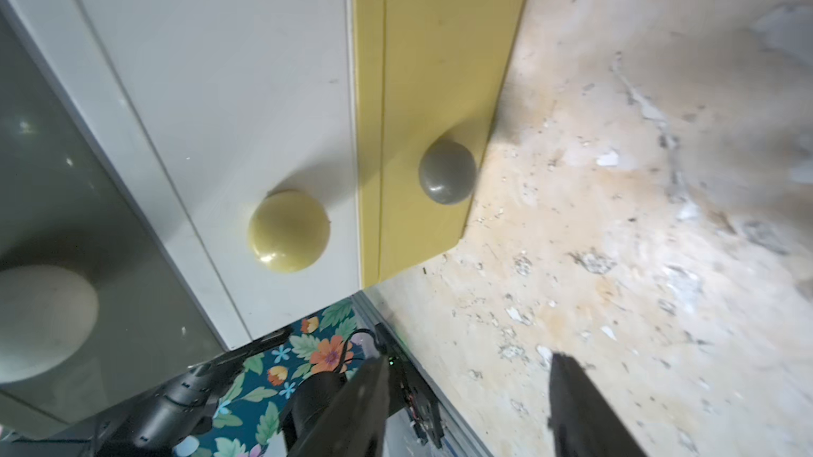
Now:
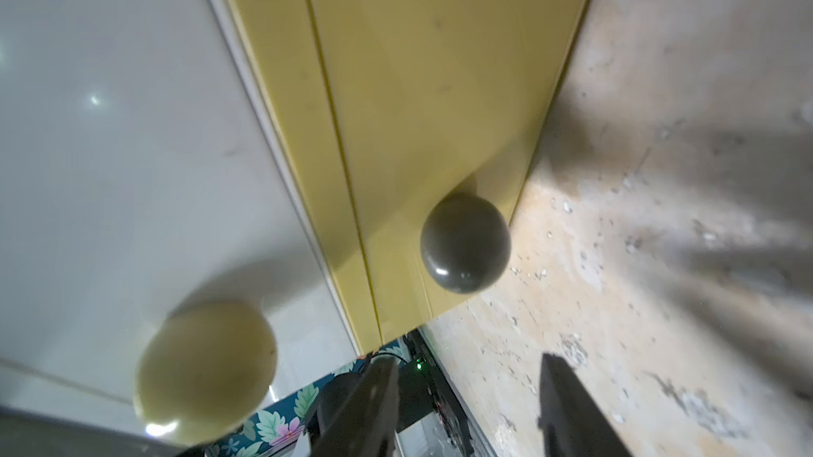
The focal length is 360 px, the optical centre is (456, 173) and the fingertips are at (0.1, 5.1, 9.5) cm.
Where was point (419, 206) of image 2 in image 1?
[419, 145]
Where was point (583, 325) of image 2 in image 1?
[527, 240]
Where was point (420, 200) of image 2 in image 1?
[420, 141]
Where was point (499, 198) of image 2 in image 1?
[470, 144]
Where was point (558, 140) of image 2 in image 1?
[507, 108]
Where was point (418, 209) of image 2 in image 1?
[418, 148]
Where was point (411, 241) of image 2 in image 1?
[411, 175]
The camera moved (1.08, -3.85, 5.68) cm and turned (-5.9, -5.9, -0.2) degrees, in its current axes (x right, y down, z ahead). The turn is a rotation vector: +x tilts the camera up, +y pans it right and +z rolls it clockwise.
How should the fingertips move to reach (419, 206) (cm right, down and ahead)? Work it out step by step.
Match in image 1: (419, 145)
Lens distortion: small
Without the rotation = (419, 145) rotated by (5.9, 5.9, 0.2) degrees = (456, 107)
Shift in y = 107 − 206 = -99 px
Pixels from centre = 107 − 173 = -66 px
Depth = (focal length × move down − pixels from centre × move ahead) / shift = (360 × (-3.85) − (-66) × 5.68) / (-99) = (-1386 − (-374.88)) / (-99) = -1011.12 / (-99) = 10.2 cm
Right of the camera = (x − centre x) × depth / focal length = (419 − 456) × 10.2 / 360 = -1.0 cm
Down from the camera = (y − centre y) × depth / focal length = (206 − 173) × 10.2 / 360 = 0.9 cm
From the fingertips = (right, down, depth) − fingertips = (-1.0, 0.9, 10.2) − (0.1, 5.1, 9.5) = (-1.1, -4.2, 0.7) cm
Between the fingers? no
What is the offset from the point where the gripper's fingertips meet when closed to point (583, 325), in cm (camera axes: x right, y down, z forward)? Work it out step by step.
Match in image 1: (527, 240)
Lens distortion: small
Without the rotation = (527, 240) rotated by (5.9, 5.9, 0.2) degrees = (565, 204)
Shift in y = 204 − 325 = -121 px
Pixels from centre = 204 − 173 = 31 px
Depth = (focal length × move down − pixels from centre × move ahead) / shift = (360 × (-3.85) − 31 × 5.68) / (-121) = (-1386 − 176.08) / (-121) = -1562.08 / (-121) = 12.9 cm
Right of the camera ≈ 4.6 cm
Down from the camera ≈ 5.1 cm
From the fingertips = (right, down, depth) − fingertips = (4.6, 5.1, 12.9) − (0.1, 5.1, 9.5) = (4.5, 0.0, 3.4) cm
Between the fingers? no
